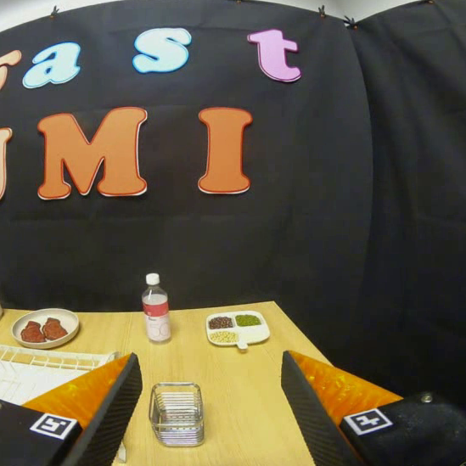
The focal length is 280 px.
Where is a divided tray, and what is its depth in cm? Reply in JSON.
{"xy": [237, 328], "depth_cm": 64.7}
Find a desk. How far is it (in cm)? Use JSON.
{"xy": [243, 446], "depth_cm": 29.9}
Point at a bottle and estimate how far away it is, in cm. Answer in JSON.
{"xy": [155, 309], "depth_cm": 58.4}
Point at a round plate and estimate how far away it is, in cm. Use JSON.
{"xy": [46, 328], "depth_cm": 61.4}
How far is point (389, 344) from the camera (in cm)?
76.6
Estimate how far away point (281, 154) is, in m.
0.782
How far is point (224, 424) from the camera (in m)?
0.355
